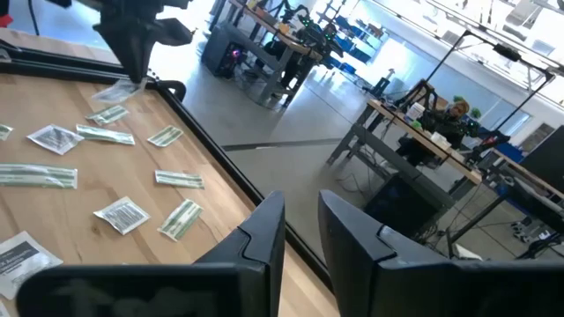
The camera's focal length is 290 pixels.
Input: To drag the narrow pale green-and-white bandage strip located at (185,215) away from the centre of the photo, which way should it be pulled, left or right?
Output: Left
Input: Would the narrow pale green-and-white bandage strip get closer to the centre if the camera's view shifted left?
Output: Yes
